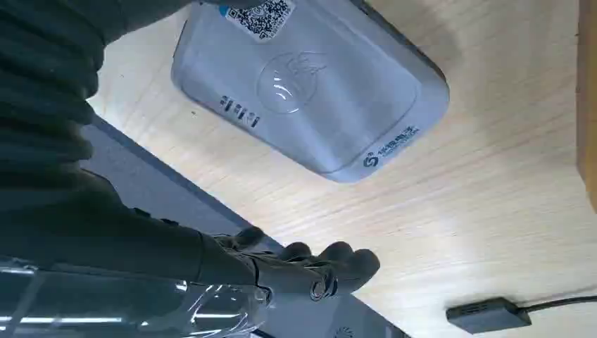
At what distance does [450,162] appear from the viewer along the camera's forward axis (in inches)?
7.73

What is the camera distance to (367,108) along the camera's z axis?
0.152 metres

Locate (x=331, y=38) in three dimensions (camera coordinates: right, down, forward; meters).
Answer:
(0.014, -0.056, 0.129)

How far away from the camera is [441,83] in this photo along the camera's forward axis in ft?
0.471

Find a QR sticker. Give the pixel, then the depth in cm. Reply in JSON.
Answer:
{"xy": [263, 19], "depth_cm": 12.6}

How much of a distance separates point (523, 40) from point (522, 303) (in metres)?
0.324

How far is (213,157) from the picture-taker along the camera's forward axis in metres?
0.229

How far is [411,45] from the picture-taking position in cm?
14.0

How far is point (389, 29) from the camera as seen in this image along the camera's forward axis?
5.24 inches

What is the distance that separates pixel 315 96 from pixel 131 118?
0.137m

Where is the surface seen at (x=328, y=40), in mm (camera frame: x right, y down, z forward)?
(13, -56, 130)

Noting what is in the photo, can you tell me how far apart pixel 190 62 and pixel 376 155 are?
0.111 m

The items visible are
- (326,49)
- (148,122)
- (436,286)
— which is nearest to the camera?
(326,49)

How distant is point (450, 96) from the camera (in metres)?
0.159

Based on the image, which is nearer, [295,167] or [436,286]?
[295,167]

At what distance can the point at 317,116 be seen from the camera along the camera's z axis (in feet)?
0.526

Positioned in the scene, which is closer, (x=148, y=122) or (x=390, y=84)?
(x=390, y=84)

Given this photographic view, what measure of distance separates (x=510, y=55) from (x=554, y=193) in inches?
4.75
